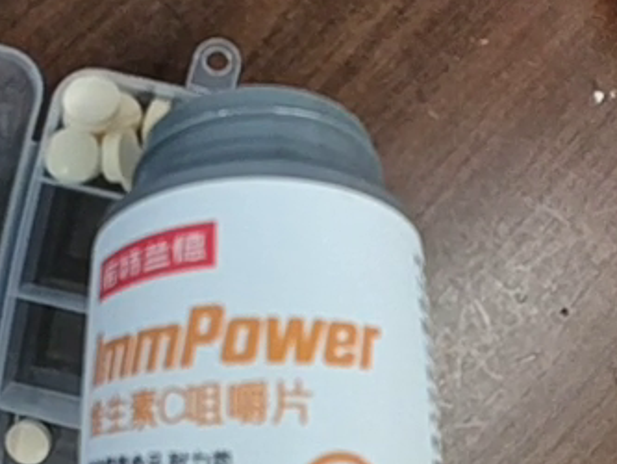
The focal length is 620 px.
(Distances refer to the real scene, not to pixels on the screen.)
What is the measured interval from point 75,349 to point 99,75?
0.212 feet

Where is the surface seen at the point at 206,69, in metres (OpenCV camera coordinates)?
(-0.022, -0.036, 0.135)

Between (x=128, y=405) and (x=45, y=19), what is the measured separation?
0.367 feet

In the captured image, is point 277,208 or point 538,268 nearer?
point 277,208

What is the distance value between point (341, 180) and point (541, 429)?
0.408ft

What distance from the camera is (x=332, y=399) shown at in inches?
2.60

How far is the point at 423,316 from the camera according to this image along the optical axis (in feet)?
0.275

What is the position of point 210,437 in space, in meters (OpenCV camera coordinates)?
(-0.010, 0.021, 0.062)

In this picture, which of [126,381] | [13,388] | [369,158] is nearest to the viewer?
[126,381]

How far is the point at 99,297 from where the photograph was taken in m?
0.079

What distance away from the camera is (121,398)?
0.224 feet

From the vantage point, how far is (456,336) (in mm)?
161

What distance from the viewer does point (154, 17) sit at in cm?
14.5

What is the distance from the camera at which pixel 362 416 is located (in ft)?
0.219

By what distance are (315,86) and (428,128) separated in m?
0.031

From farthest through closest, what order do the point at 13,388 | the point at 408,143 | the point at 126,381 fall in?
the point at 408,143 > the point at 13,388 > the point at 126,381

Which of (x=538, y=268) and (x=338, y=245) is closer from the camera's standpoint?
(x=338, y=245)

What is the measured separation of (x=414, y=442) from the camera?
7.1cm

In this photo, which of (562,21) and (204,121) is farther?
(562,21)

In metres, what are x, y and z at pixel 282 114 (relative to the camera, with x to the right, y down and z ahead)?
(-0.004, -0.017, 0.089)

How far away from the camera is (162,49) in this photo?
14.5 cm

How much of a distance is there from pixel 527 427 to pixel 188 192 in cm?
13.3

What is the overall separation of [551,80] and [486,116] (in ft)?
0.082
